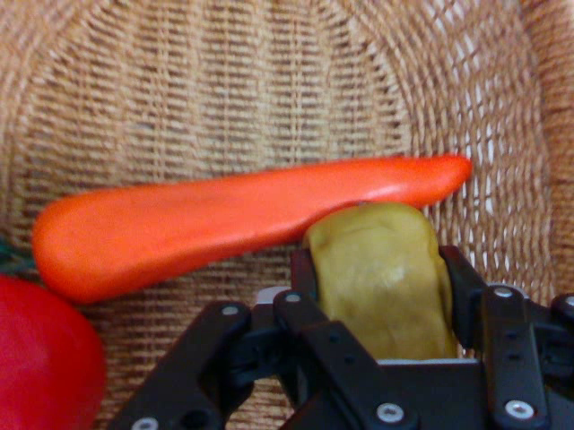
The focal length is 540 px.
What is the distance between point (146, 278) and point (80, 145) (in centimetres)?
7.4

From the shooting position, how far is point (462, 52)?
23.4 centimetres

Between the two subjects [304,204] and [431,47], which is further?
[431,47]

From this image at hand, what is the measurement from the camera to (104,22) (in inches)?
9.66

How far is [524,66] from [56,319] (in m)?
0.190

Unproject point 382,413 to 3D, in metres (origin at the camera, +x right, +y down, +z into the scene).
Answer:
(0.016, 0.034, 0.092)

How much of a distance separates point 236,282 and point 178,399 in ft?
0.420

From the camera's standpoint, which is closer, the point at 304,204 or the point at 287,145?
the point at 304,204

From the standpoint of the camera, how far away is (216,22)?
25.1 cm

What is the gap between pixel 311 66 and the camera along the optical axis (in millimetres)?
250

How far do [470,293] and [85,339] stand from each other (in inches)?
4.97

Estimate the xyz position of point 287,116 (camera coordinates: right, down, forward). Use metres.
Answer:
(0.000, -0.044, 0.246)

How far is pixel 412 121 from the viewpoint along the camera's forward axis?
0.806 ft

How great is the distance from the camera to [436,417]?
100 mm

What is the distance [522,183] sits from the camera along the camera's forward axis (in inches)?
8.15

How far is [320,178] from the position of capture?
0.691ft

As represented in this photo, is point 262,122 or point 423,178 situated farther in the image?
point 262,122

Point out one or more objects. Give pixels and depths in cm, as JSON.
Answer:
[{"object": "red vegetable", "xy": [36, 358], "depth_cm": 16.7}, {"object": "dull yellow vegetable", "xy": [380, 278], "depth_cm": 17.0}, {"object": "orange carrot", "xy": [224, 220], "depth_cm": 20.2}]
